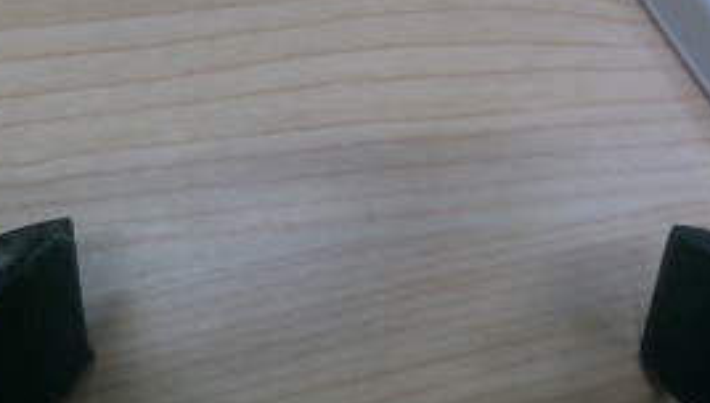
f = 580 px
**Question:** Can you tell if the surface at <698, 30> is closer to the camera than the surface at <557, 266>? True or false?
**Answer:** false

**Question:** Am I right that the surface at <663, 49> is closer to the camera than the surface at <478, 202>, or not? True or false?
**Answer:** false

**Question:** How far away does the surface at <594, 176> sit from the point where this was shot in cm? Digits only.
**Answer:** 11.4

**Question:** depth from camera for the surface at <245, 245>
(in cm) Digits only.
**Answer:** 10.2

